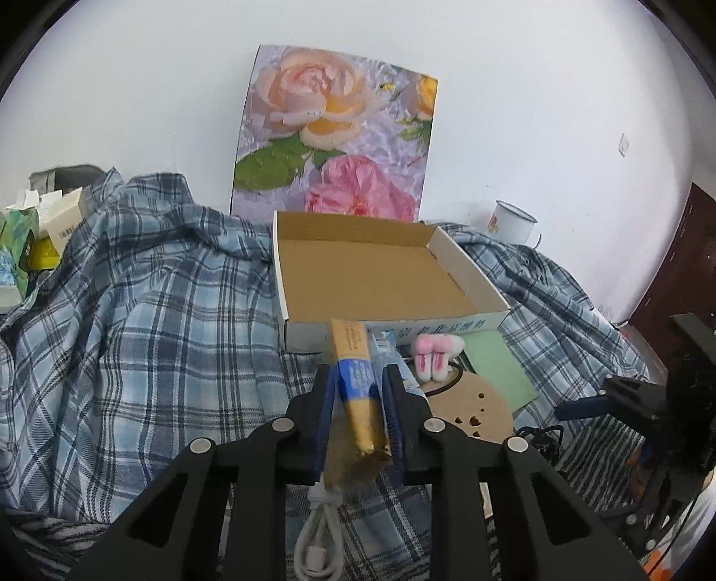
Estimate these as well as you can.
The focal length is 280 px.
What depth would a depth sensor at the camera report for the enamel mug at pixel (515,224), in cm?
Around 48.4 centimeters

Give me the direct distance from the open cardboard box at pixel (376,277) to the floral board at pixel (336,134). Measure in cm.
Around 22.3 centimeters

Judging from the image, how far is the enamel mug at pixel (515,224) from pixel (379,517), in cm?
Around 55.5 centimeters

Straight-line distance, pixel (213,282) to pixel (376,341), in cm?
Around 17.5 centimeters

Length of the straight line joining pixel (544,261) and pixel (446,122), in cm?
Around 34.4 centimeters

